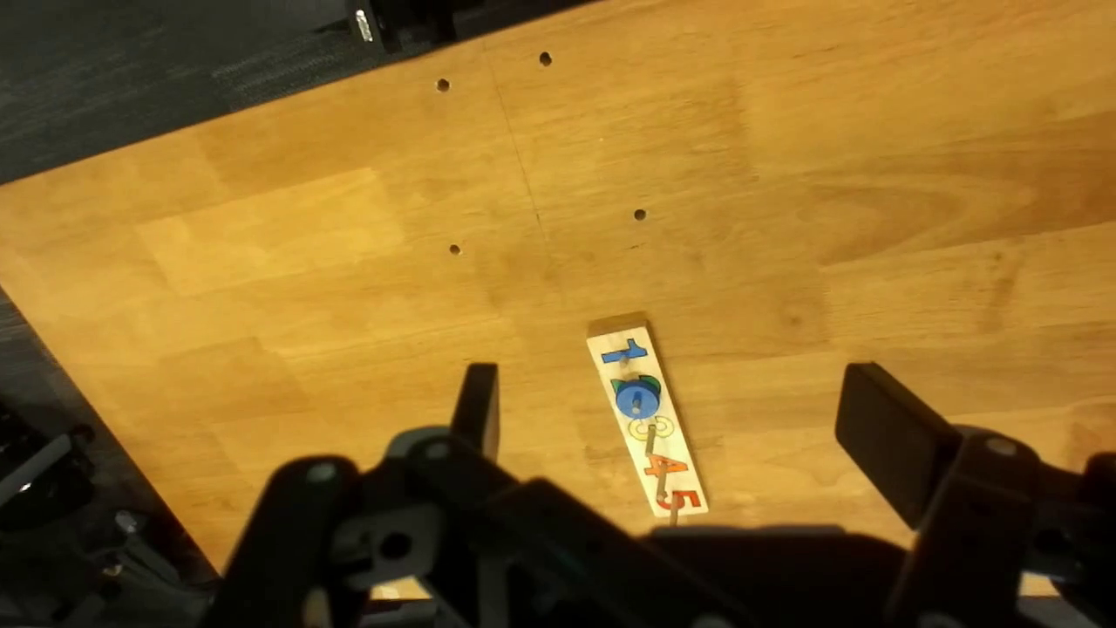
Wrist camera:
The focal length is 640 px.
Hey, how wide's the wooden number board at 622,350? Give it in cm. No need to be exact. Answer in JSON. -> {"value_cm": 6}
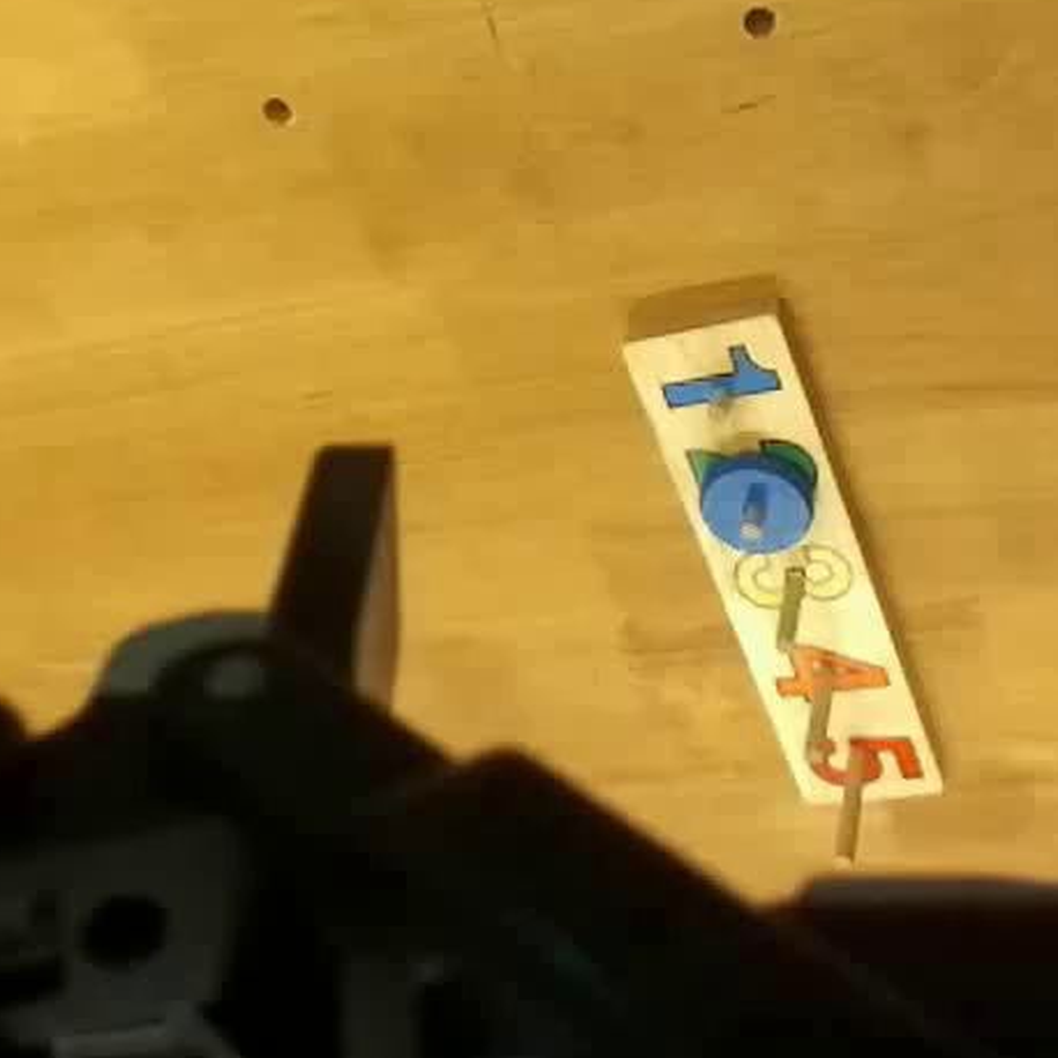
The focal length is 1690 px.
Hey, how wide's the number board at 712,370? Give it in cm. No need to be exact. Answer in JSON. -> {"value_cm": 6}
